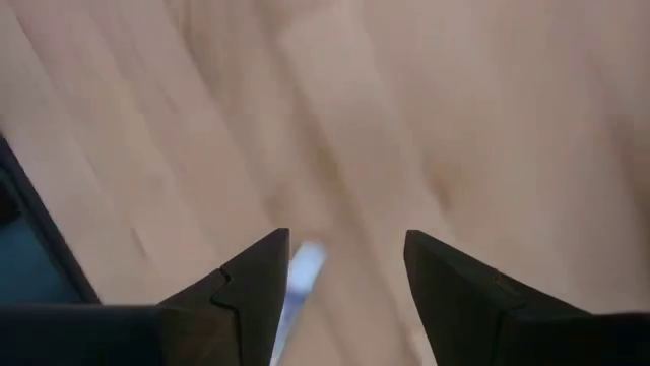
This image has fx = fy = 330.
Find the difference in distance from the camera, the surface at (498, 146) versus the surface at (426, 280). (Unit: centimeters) About 8.0 centimeters.
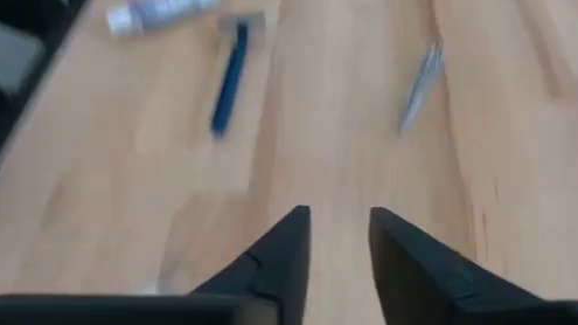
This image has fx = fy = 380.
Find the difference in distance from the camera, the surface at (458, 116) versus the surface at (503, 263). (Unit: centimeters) About 5.3 centimeters.
